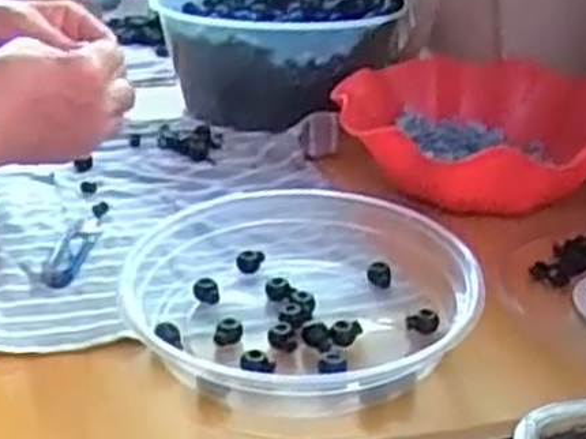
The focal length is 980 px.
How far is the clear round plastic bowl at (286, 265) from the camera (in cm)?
58.6
